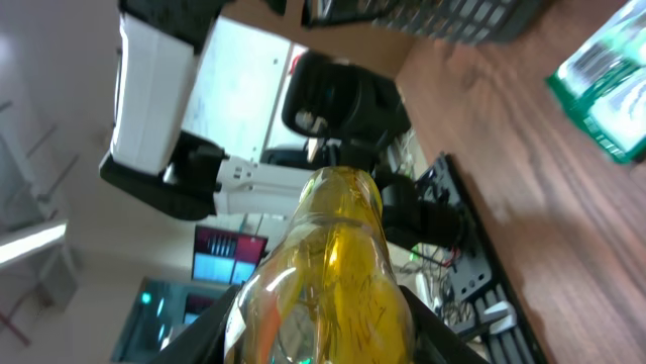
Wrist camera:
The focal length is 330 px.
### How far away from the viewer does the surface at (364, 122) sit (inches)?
Approximately 63.9in.

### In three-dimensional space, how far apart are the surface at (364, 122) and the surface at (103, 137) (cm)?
roughly 240.0cm

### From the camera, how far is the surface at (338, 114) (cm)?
Approximately 165.0cm.

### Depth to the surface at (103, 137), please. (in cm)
I'd say 280.0cm.

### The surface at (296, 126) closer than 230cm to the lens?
yes

